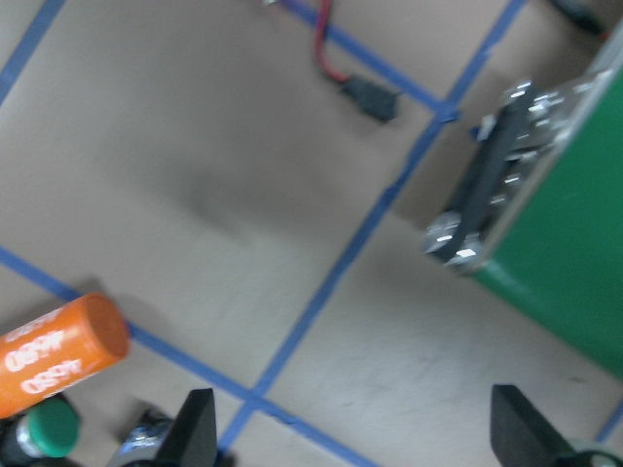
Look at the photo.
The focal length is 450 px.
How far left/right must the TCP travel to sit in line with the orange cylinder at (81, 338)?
The lateral shift required before the jaws line up with the orange cylinder at (81, 338) is 14.6 cm to the left.
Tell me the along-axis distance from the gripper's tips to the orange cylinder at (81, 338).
Only counting the approach direction, the orange cylinder at (81, 338) is forward of the fingertip plane by 9.4 cm.
